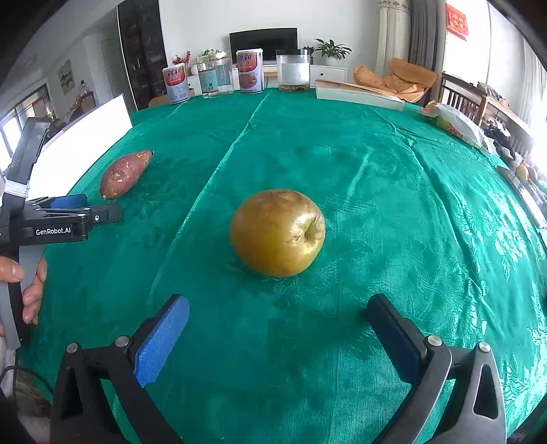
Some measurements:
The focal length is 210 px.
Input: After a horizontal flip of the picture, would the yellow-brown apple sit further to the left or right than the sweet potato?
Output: left
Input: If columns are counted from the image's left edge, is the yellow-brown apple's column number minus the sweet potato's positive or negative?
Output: positive
